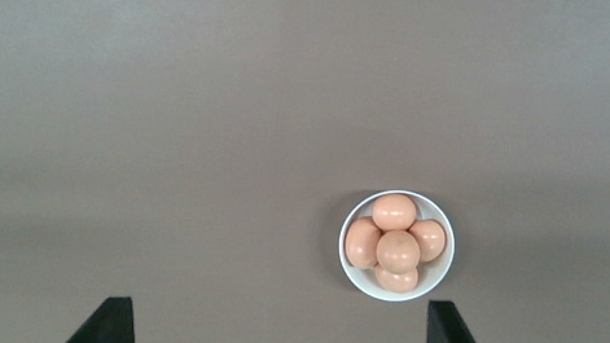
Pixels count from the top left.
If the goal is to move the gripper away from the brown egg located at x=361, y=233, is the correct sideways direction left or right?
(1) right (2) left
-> 2
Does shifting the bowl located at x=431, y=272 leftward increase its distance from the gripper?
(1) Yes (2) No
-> 2
